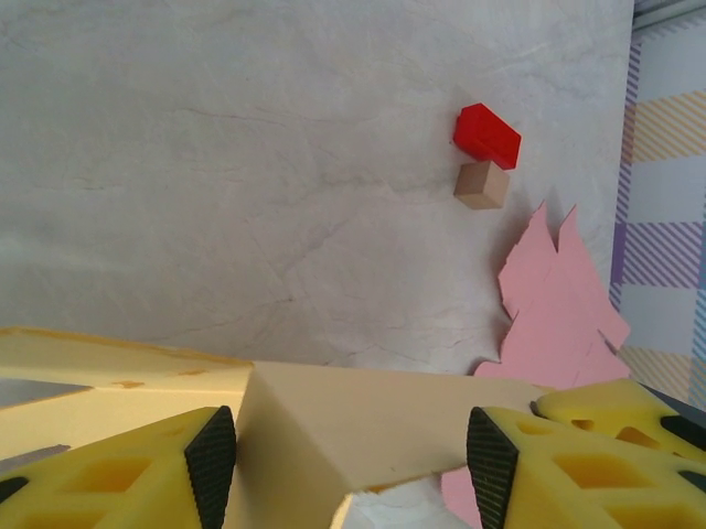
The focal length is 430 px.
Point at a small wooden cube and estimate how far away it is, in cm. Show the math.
Position in the image: (481, 184)
Endpoints: (456, 185), (507, 185)
Apparent size = 507 - 456 = 51 px
Real size: about 4.2 cm
Distance from the camera = focal length * real size / apparent size = 430 * 4.2 / 51 = 35.4 cm
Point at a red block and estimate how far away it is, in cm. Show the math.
Position in the image: (483, 137)
Endpoints: (476, 157), (500, 119)
Apparent size = sqrt((500 - 476)^2 + (157 - 119)^2) = 45 px
Real size: about 3.7 cm
Distance from the camera = focal length * real size / apparent size = 430 * 3.7 / 45 = 35.4 cm
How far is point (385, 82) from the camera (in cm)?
31.6
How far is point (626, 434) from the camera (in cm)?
13.9
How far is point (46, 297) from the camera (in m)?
0.20
